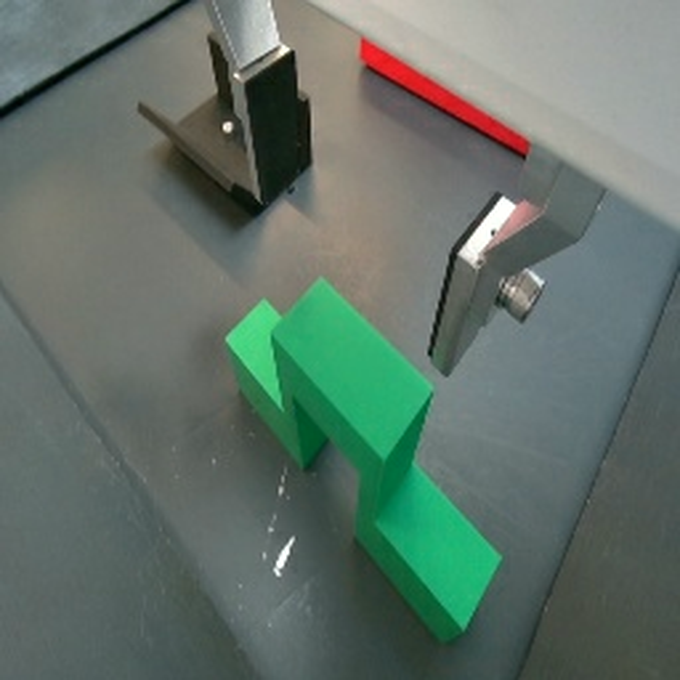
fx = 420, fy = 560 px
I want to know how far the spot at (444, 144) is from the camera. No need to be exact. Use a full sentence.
The spot at (444, 144) has a depth from the camera of 37 cm.
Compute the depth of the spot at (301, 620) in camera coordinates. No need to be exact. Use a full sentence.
In camera coordinates, the spot at (301, 620) has a depth of 21 cm.
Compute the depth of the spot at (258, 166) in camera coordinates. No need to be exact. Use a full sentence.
The distance from the camera to the spot at (258, 166) comes out to 16 cm.
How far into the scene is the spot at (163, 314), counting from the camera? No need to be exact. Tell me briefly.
The spot at (163, 314) sits 30 cm from the camera.
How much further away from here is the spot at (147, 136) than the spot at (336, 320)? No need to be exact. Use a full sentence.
Relative to the spot at (336, 320), the spot at (147, 136) is further back by 21 cm.
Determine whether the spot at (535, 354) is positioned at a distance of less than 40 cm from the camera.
Yes.
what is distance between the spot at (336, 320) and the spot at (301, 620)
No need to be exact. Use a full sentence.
The straight-line distance between the spot at (336, 320) and the spot at (301, 620) is 12 cm.
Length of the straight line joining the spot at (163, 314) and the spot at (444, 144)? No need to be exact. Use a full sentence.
The direct distance between the spot at (163, 314) and the spot at (444, 144) works out to 26 cm.
